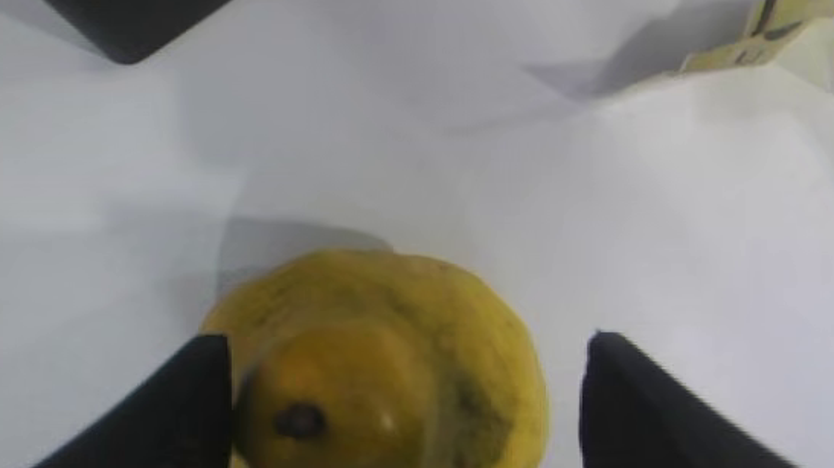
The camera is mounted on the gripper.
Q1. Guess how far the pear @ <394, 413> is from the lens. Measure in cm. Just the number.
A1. 11

